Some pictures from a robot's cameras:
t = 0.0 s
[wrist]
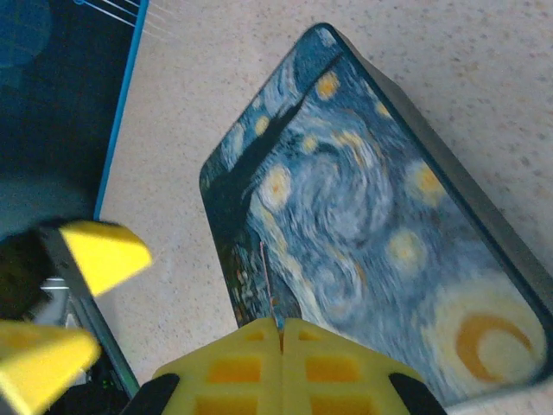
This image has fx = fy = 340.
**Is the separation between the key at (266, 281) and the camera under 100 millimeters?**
no

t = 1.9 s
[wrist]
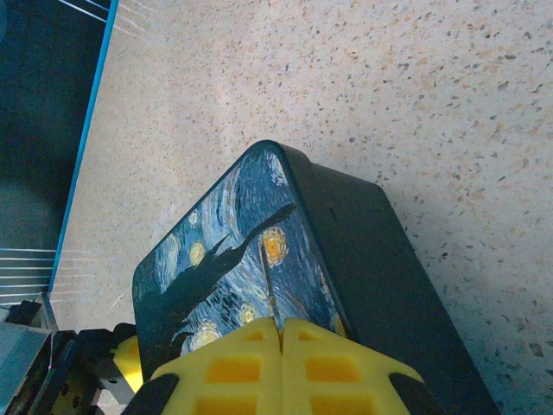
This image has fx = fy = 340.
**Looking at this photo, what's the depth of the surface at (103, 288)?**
approximately 422 millimeters

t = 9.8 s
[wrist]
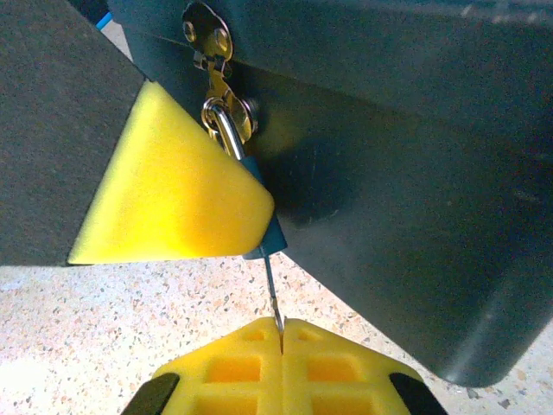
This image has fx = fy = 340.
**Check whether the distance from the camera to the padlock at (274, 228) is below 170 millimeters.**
yes

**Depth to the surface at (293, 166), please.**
approximately 86 millimeters

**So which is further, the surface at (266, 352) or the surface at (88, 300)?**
the surface at (88, 300)

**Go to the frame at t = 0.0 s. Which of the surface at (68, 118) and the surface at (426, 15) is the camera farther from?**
the surface at (68, 118)

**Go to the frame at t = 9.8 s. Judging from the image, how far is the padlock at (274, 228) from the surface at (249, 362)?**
approximately 31 millimeters

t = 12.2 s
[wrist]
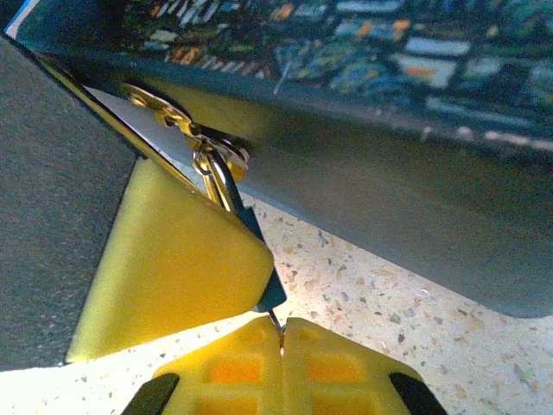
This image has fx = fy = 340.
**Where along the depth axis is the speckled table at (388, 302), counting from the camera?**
approximately 106 millimeters

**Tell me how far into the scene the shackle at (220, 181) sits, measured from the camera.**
approximately 84 millimeters

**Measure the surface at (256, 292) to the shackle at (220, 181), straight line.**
approximately 28 millimeters

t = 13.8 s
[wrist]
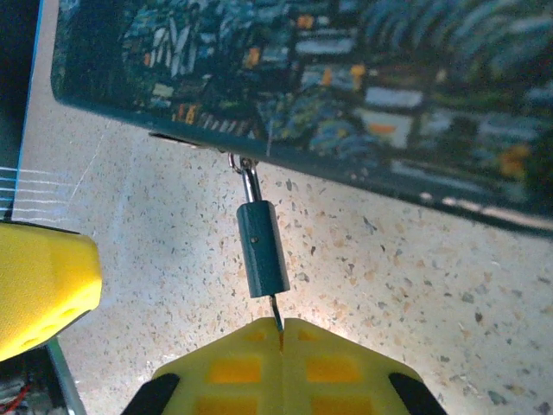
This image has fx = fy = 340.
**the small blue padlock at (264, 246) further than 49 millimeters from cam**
yes

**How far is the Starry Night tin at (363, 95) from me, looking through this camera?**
approximately 39 millimeters

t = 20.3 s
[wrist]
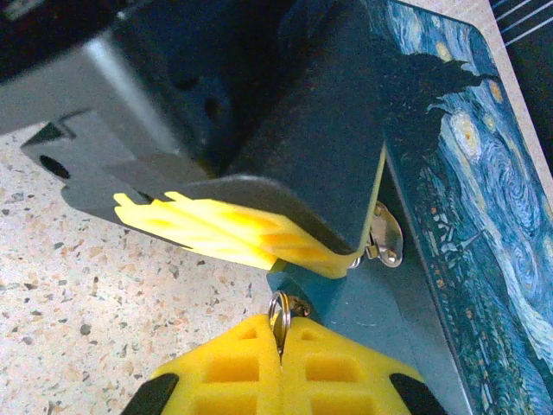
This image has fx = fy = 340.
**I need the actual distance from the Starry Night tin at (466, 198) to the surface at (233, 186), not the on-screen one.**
approximately 116 millimeters

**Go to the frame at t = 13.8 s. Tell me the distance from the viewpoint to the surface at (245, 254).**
approximately 88 millimeters

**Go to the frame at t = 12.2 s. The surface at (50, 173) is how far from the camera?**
approximately 49 millimeters

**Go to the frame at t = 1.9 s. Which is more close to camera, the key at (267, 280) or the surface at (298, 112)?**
the key at (267, 280)

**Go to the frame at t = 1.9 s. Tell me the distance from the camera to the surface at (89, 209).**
approximately 497 millimeters

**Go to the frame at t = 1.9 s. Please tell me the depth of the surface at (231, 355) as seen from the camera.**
approximately 72 millimeters

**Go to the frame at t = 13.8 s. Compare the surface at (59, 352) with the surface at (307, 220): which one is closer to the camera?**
the surface at (307, 220)

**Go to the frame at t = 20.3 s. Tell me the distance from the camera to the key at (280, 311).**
approximately 90 millimeters

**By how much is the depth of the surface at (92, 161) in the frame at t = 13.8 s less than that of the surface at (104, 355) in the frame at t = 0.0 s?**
197 millimeters

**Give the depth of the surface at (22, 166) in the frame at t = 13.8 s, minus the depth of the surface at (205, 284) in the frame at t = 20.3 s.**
368 millimeters

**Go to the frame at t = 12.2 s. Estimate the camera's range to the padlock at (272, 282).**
approximately 82 millimeters

